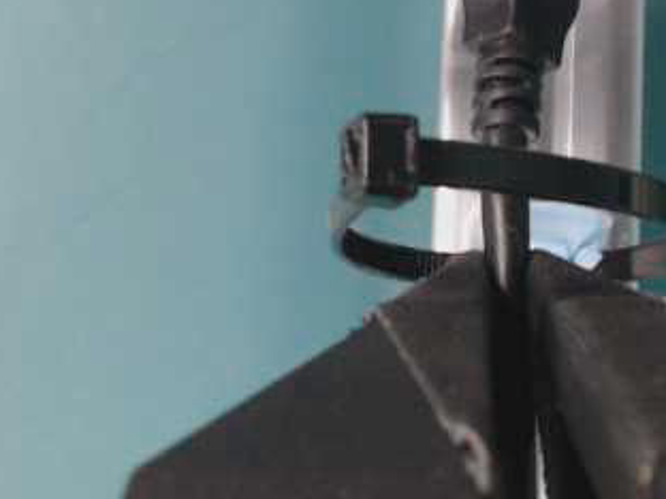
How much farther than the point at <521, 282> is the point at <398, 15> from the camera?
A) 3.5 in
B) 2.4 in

A)

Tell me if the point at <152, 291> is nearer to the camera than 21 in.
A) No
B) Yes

B)

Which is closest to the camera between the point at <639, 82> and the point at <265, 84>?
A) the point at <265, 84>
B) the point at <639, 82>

B)

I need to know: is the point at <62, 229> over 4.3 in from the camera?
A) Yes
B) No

A)

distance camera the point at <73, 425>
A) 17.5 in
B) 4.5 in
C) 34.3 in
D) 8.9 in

D)

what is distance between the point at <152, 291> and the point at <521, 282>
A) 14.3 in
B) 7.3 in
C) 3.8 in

C)

